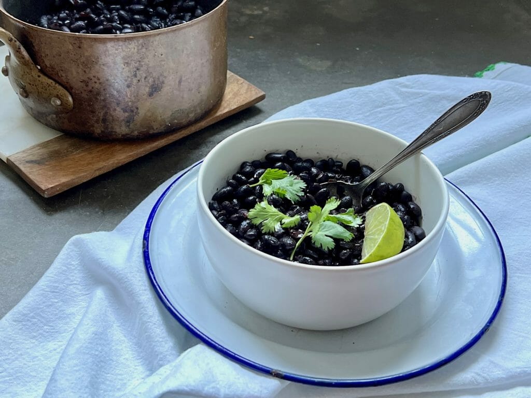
camera range to the lime wedge (centimeters):
55.7
camera range to the metal spoon (centimeters):
61.7
camera range to the surface at column 119, row 132 (centimeters):
78.3
camera range to the pile of black beans at column 315, row 195 (centimeters):
62.0
